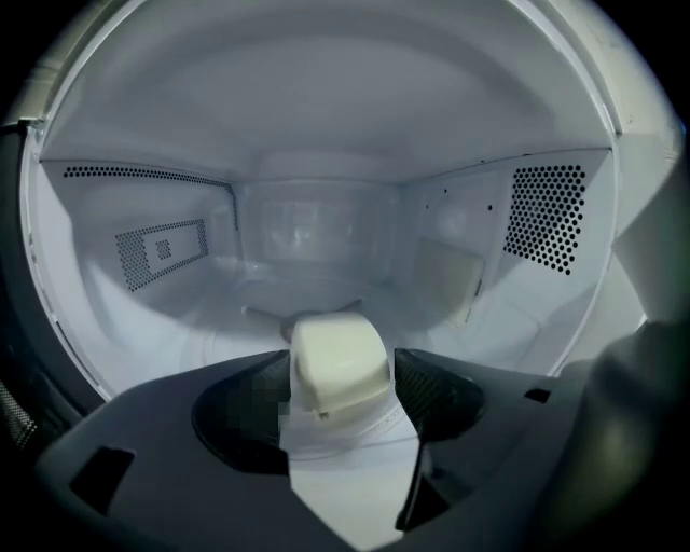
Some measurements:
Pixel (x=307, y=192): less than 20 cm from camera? Nope
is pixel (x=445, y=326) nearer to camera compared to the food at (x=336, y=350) Nope
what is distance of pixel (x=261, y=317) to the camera 0.184 m
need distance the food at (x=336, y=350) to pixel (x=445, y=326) 0.131 m
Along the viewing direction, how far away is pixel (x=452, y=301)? 0.144 m
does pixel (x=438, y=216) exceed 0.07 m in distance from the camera Yep
